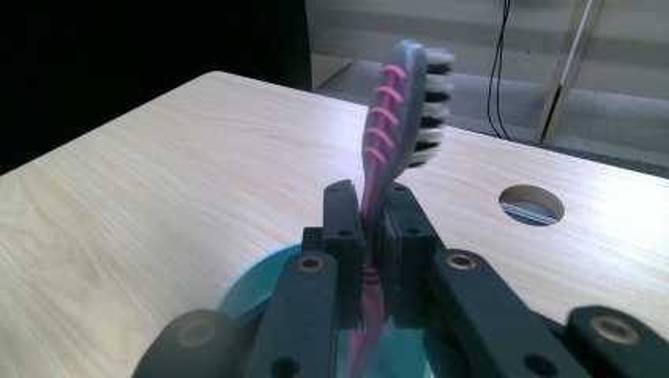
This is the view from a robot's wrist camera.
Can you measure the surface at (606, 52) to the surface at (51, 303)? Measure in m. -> 1.464 m
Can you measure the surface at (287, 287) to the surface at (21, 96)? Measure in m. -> 1.088 m
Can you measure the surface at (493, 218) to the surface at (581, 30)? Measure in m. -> 1.161 m
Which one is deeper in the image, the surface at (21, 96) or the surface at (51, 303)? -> the surface at (21, 96)
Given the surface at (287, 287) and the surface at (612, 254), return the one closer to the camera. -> the surface at (287, 287)
